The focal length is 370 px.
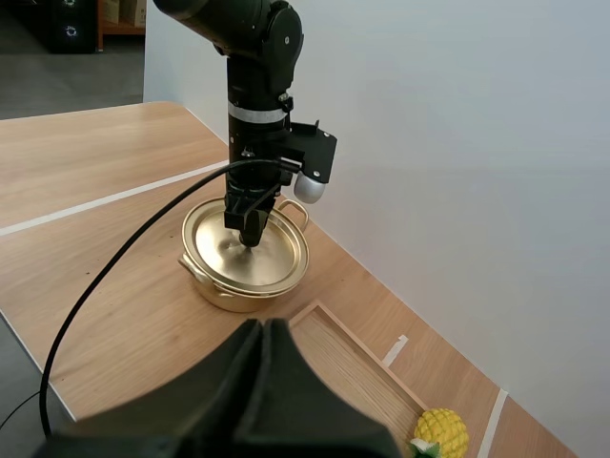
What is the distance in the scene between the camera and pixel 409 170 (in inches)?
20.85

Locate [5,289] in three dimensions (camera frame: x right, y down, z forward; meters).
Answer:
(-0.334, 0.063, 0.404)

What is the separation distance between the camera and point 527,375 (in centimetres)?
53.1

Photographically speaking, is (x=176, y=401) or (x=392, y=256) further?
(x=392, y=256)

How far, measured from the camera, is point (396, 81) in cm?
49.5

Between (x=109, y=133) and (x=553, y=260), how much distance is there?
0.715 metres

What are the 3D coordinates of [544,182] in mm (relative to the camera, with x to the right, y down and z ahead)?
(280, -59, 431)

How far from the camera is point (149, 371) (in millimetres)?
400

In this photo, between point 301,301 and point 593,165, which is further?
point 301,301

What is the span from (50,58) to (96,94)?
0.346 metres

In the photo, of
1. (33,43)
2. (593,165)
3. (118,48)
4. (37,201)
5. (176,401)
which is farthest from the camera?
(118,48)

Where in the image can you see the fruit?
(438, 434)

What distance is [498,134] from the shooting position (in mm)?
442

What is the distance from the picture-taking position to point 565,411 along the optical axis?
0.515 m

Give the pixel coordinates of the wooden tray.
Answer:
(348, 358)

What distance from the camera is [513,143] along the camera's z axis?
0.437 metres

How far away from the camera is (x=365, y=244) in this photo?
62.7 centimetres

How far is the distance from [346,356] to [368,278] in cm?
17.0

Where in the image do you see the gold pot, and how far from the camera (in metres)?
[230, 297], 0.447 metres

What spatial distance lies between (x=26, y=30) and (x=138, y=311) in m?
2.302
